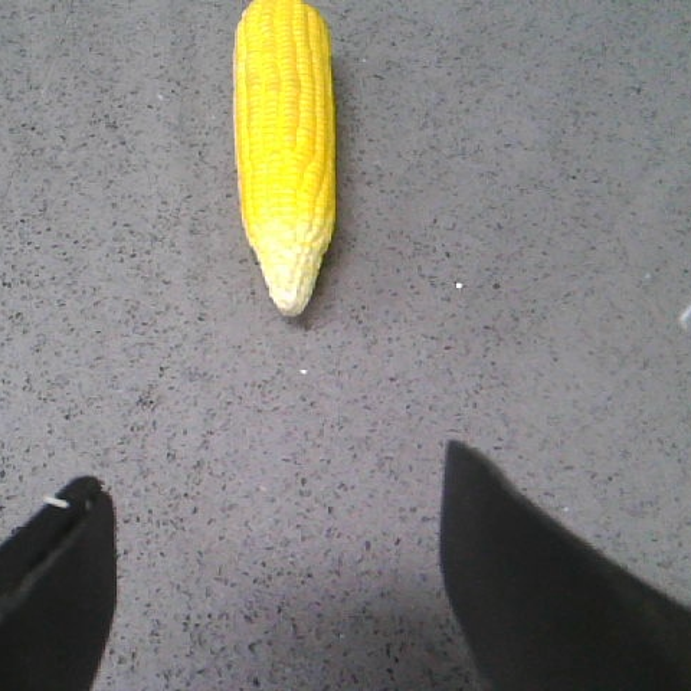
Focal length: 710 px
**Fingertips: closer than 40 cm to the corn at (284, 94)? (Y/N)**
Y.

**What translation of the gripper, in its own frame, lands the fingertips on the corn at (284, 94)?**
Right 0.2 cm, then up 5.7 cm, then forward 24.9 cm.

